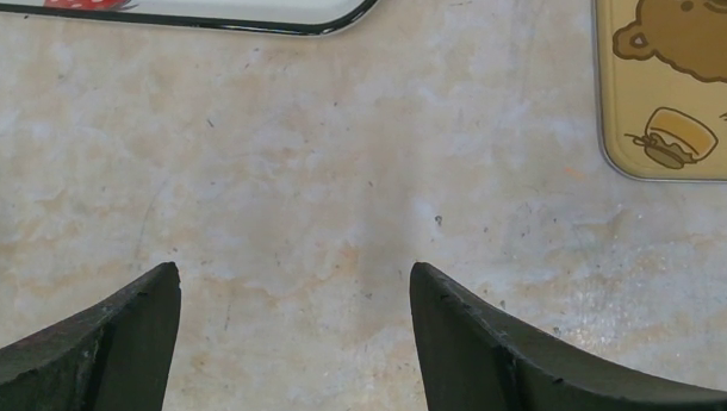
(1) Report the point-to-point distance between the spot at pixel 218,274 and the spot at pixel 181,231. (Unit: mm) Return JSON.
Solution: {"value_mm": 38}
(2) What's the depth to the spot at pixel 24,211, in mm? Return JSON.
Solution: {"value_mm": 344}
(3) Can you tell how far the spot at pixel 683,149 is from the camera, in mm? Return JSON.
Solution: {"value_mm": 269}
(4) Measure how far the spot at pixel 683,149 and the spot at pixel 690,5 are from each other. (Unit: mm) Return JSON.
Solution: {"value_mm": 75}
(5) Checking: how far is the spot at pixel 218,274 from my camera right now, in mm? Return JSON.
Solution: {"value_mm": 315}
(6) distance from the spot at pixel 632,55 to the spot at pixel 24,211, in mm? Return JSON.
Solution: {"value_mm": 394}
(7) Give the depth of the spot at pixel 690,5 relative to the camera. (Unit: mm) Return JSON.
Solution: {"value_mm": 277}
